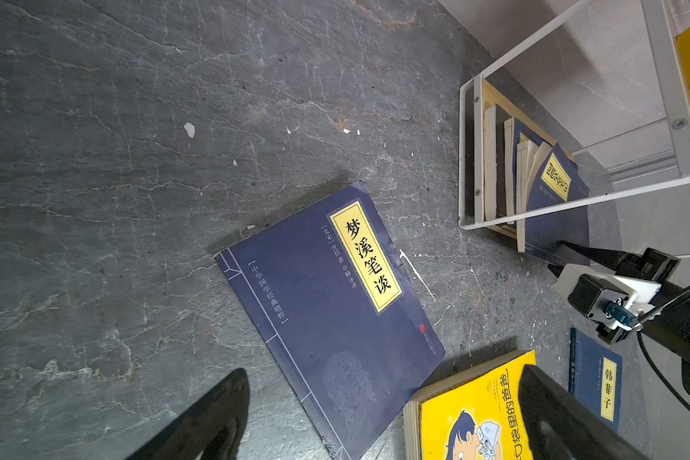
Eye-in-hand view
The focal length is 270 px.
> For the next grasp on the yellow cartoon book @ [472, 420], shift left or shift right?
Right
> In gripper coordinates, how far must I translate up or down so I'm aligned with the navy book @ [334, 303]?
Down by 6.5cm
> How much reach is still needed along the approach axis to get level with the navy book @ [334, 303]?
11.8cm
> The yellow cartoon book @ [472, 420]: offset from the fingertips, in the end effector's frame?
Right by 9.4cm; down by 20.8cm; forward by 11.0cm
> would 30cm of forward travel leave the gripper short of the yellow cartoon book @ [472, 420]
No
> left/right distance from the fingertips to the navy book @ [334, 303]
Left by 4.1cm
